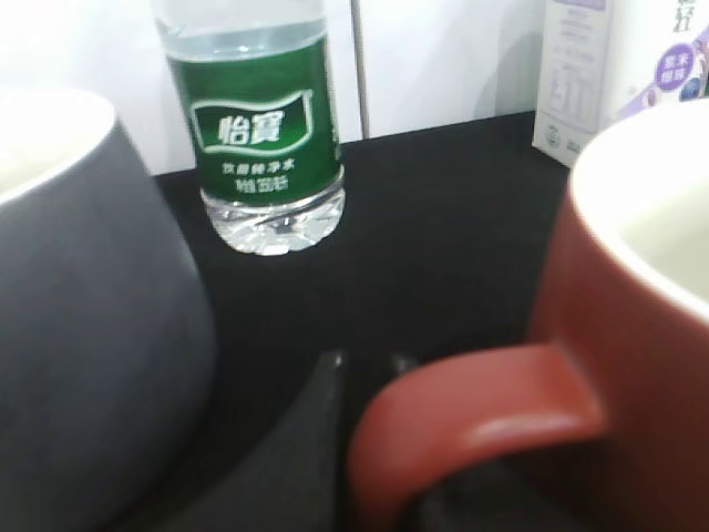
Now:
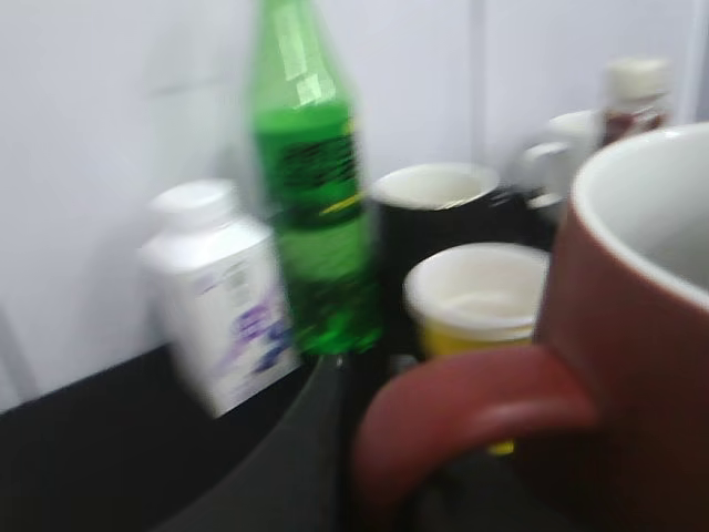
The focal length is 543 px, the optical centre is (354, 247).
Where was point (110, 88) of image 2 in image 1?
out of view
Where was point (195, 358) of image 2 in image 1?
[589, 103]
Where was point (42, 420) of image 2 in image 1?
[385, 153]
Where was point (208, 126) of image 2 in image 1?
out of view
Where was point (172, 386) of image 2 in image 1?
[527, 148]
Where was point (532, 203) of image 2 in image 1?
out of view
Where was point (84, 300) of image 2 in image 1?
[445, 30]
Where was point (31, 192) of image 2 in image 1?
out of view
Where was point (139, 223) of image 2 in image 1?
out of view
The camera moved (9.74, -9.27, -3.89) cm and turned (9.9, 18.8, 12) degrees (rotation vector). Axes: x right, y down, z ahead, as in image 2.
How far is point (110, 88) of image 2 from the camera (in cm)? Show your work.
In image 1: out of view, so can't triangulate
Depth ~ 31.6 cm
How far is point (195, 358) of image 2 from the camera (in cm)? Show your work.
In image 1: (589, 103)
Lens distortion: small
Without the rotation = (589, 103) rotated by (-9.9, -18.8, -12) degrees = (373, 184)
Disparity in x = 373 - 195 = 178 px
Pixels from centre = 373 - 354 = 19 px
Depth = (focal length * move right - pixels from centre * move ahead) / disparity = (543 * 9.74 - 19 * (-3.89)) / 178 = (5288.82 - (-73.91)) / 178 = 5362.73 / 178 = 30.1 cm
